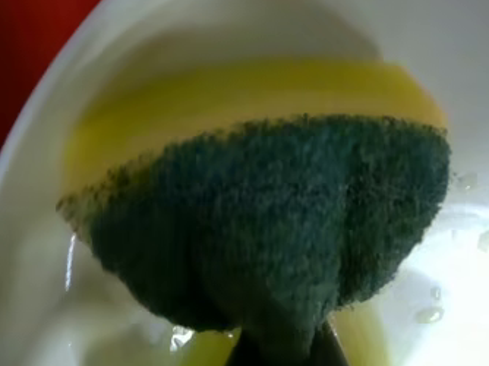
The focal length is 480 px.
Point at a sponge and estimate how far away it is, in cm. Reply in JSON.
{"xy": [258, 172], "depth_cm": 7.0}
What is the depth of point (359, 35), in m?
0.085
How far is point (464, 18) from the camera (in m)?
0.088
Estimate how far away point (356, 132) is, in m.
0.071
